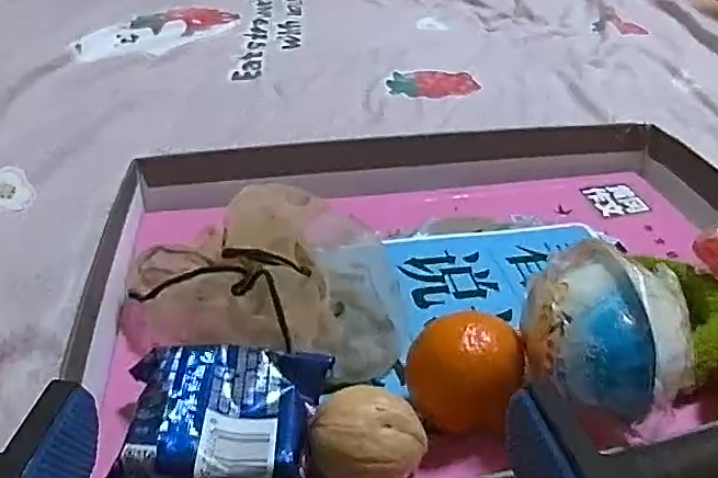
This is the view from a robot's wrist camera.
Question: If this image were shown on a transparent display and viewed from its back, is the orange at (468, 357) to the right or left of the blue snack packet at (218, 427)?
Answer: left

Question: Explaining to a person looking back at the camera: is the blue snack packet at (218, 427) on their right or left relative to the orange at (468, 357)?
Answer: right

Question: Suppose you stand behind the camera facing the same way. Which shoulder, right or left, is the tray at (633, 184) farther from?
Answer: left

